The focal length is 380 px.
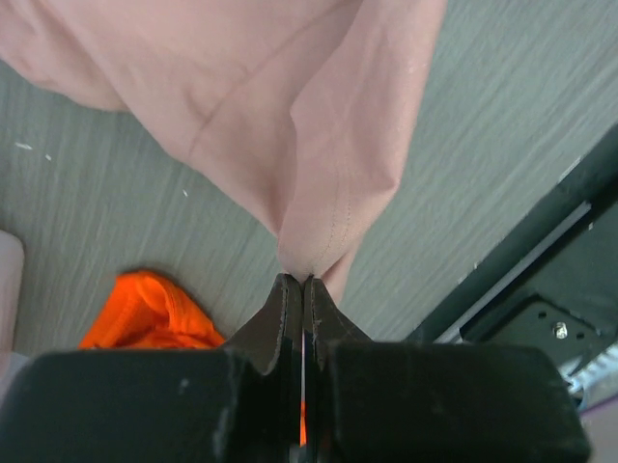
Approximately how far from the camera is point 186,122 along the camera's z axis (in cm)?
23.9

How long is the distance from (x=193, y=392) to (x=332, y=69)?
20.6 centimetres

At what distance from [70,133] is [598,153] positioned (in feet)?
1.170

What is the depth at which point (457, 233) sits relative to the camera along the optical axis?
0.902 ft

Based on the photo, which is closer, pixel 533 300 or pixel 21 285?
pixel 533 300

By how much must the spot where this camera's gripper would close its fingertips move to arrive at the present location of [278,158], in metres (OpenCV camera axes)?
(-0.017, -0.067, 0.097)

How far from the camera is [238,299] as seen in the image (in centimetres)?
32.5

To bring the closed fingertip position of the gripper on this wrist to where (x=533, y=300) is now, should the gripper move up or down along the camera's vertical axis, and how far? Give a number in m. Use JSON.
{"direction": "down", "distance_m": 0.035}

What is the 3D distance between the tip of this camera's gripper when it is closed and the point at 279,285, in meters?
0.025

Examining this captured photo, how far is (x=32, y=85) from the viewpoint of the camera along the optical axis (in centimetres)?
24.6

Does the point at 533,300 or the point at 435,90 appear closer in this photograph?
the point at 435,90

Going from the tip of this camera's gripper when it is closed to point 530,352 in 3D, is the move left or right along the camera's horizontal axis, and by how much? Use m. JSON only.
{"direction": "right", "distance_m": 0.024}

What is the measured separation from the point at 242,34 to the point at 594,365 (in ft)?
1.230

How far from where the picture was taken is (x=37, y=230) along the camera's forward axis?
306 mm

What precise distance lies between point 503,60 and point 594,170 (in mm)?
108

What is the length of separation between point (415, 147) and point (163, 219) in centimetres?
19.2

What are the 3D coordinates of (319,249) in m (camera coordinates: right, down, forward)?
(0.003, 0.006, 0.142)

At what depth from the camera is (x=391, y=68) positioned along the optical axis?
0.186m

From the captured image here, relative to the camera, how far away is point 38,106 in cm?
25.3

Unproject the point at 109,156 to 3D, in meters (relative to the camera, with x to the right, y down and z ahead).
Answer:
(-0.142, -0.055, 0.267)

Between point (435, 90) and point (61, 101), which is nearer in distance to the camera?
point (435, 90)

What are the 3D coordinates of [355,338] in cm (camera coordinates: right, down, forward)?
(1.0, 2.3, 8.3)

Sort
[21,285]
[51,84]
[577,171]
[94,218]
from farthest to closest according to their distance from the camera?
[21,285]
[94,218]
[577,171]
[51,84]

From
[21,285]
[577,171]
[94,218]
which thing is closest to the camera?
[577,171]

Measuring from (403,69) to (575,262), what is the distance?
0.673ft

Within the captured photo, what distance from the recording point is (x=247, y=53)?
22.1 centimetres

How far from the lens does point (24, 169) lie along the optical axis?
0.278 meters
